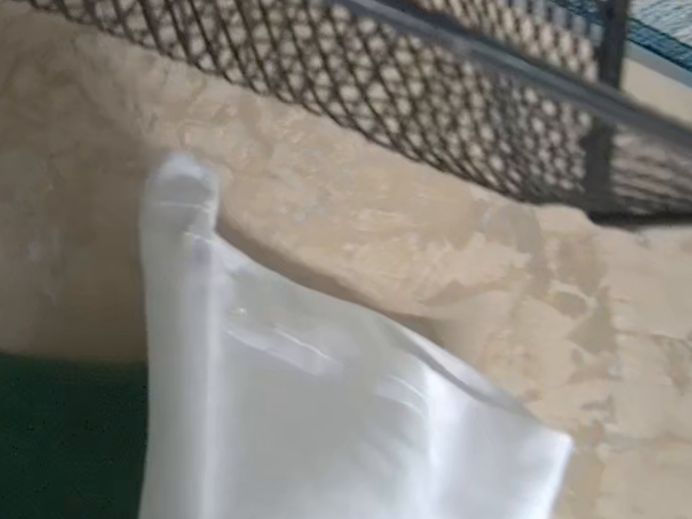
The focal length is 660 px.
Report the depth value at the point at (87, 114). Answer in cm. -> 17.4cm
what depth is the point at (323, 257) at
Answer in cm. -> 21.9cm
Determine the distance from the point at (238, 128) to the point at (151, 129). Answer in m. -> 0.029m
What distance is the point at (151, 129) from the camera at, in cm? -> 18.6cm
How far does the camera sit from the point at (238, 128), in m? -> 0.203m
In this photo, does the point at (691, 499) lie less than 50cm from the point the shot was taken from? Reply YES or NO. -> YES
